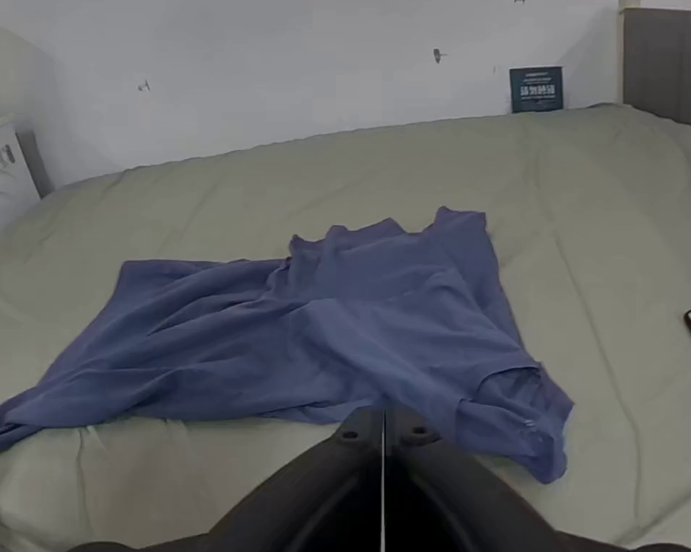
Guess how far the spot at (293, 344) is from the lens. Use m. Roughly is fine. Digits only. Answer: 0.42
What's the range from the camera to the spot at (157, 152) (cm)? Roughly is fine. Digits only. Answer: 134
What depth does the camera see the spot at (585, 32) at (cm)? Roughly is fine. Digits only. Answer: 96
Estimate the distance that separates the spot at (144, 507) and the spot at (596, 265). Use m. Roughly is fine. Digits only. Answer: 0.53
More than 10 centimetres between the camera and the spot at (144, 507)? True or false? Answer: true
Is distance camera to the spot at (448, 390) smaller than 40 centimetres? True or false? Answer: true
